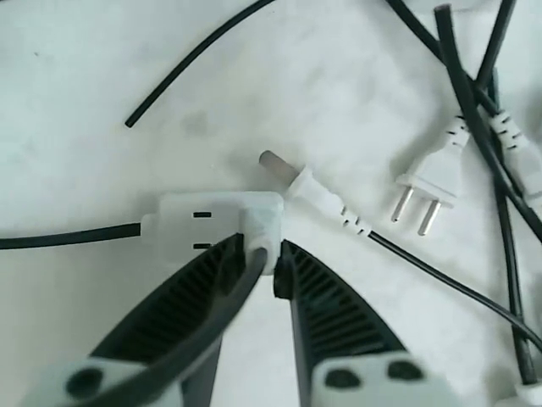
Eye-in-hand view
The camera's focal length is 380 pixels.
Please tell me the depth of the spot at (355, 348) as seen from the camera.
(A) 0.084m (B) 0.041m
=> A
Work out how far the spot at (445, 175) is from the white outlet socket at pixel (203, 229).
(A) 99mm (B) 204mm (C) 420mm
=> A
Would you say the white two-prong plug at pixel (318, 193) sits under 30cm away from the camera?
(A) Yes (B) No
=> A
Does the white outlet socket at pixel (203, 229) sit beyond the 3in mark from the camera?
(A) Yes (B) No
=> A
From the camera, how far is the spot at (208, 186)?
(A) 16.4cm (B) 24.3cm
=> A
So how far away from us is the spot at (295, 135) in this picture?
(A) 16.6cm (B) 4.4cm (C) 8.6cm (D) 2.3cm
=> A
